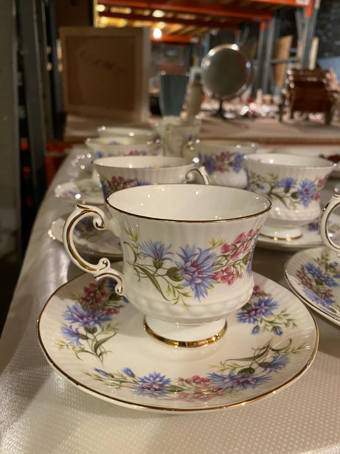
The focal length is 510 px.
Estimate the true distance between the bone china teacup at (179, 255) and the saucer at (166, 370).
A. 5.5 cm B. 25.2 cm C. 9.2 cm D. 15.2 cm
A
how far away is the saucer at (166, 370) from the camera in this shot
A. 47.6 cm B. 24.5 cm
B
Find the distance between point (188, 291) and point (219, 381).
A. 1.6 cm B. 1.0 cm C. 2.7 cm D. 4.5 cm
D
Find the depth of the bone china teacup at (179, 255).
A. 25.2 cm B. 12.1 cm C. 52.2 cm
A
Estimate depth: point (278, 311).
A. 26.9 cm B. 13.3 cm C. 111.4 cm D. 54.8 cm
A
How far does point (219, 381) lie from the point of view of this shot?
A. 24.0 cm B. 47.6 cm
A
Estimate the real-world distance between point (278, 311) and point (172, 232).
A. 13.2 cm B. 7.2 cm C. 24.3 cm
B
